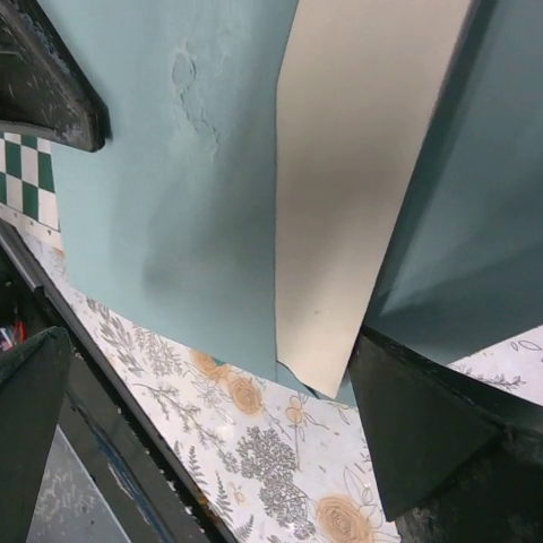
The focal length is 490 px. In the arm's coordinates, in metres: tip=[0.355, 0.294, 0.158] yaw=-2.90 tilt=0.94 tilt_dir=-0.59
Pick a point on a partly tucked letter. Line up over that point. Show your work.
Partly tucked letter: pixel (344, 203)
Going straight down, the gripper lands at: (406, 260)
Error right in the picture ≈ 0.051 m (as if seen from straight overhead; perspective puts the point's pixel left of the landing spot)
Error up in the picture ≈ 0.045 m
Picture right, in the arm's axes = (cos(yaw), sin(yaw)) = (cos(-2.90), sin(-2.90)) = (-0.971, -0.239)
Picture up, in the arm's axes = (-sin(yaw), cos(yaw)) = (0.239, -0.971)
Move = error right × picture right + error up × picture up = 0.051 × (-0.971, -0.239) + 0.045 × (0.239, -0.971) = (-0.039, -0.056) m
Goal = tip + move = (0.355, 0.294) + (-0.039, -0.056) = (0.316, 0.238) m
Length of the move = √((-0.039)² + (-0.056)²) = 0.068 m
Lined up before the move (within 0.02 m)? 0.068 ≥ 0.02, so no
